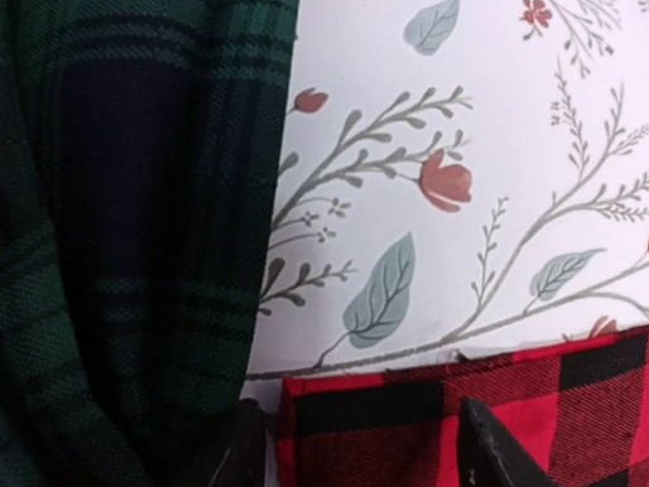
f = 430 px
> Is the red-and-black checked flannel shirt at pixel column 591, row 410 located at a straight-line distance of at most 6 centimeters from the gripper's fingertips?
No
> To move the white leaf-patterned table cloth at pixel column 528, row 157 onto the spot where the red-and-black checked flannel shirt at pixel column 591, row 410 is, which way and how far in camera left/right, up/down and forward/back?
Right 2.3 centimeters, down 7.9 centimeters, back 1.1 centimeters
